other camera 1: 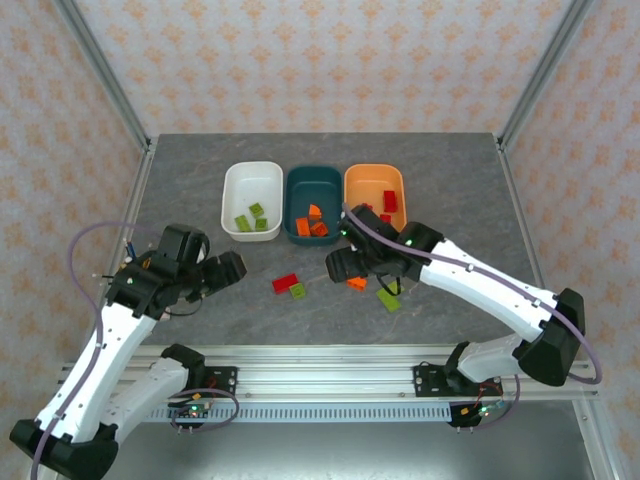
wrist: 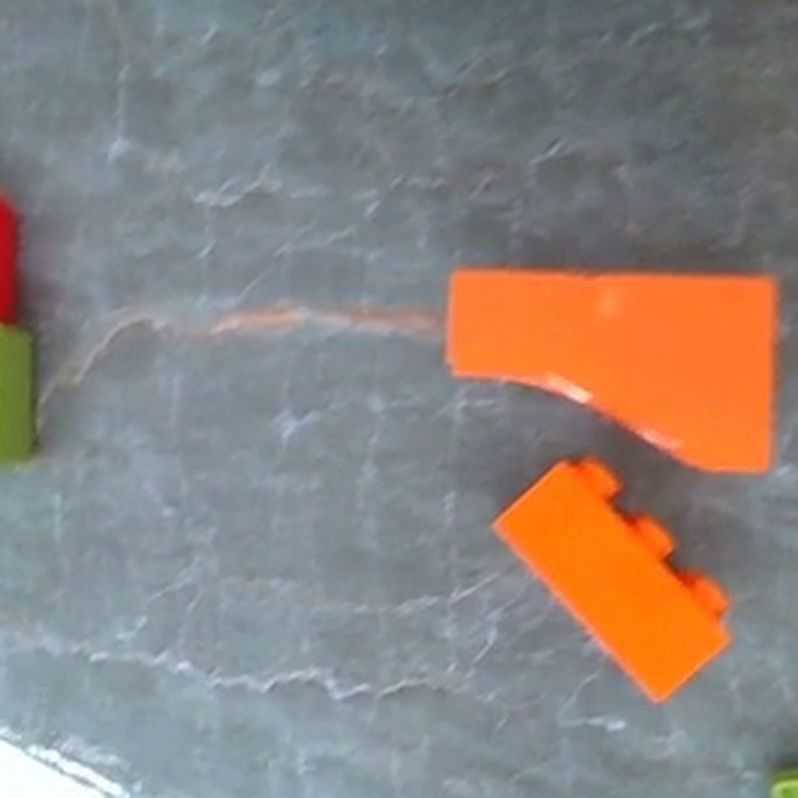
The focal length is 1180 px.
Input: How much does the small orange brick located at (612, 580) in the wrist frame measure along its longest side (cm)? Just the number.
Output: 4.8
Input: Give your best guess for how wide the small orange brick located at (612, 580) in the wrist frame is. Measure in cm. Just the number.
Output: 2.5
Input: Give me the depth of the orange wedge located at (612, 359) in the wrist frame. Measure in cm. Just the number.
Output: 23.3
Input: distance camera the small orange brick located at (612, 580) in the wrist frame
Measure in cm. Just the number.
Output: 23.1
